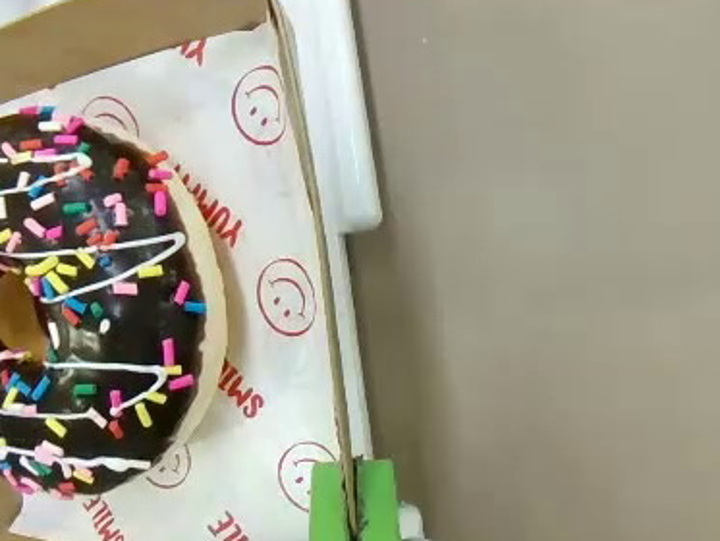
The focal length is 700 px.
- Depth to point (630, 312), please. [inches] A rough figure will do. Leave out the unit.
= 9
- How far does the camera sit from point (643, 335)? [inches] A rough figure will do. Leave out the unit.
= 9
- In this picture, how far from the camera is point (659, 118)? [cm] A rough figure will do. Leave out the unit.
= 24
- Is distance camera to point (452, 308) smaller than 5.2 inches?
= no
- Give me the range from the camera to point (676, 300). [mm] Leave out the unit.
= 235
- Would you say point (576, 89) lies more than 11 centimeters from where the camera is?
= yes
